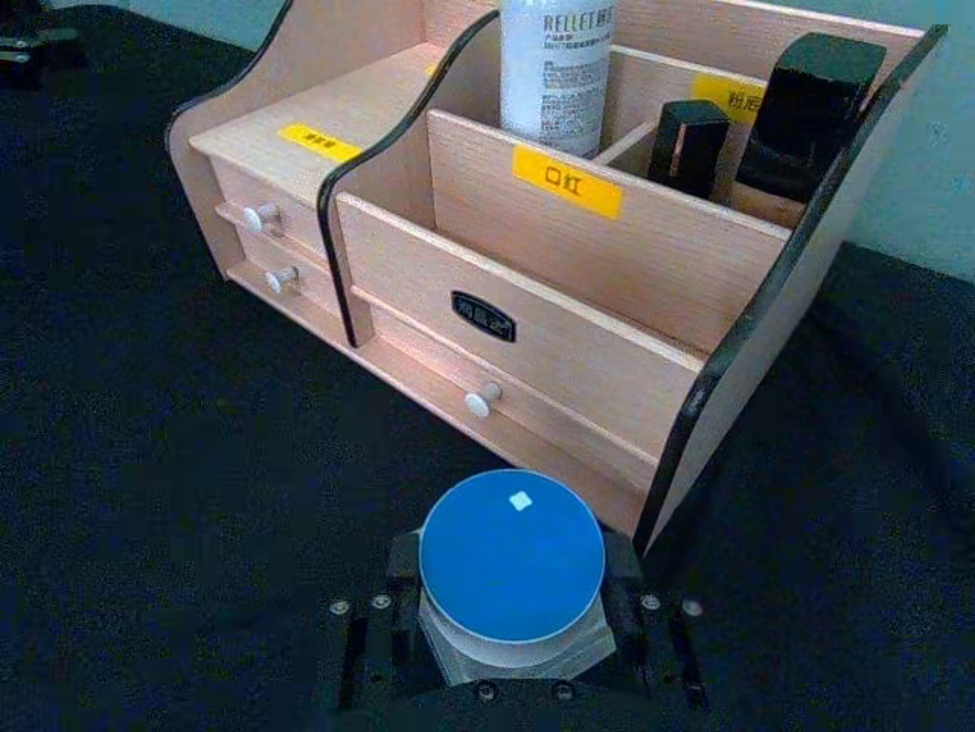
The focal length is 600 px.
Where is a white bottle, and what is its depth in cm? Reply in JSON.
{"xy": [559, 64], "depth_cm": 22.6}
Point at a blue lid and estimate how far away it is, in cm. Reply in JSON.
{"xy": [514, 554], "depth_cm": 14.9}
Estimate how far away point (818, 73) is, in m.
0.177
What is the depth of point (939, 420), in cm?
26.2
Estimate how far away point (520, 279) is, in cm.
20.1
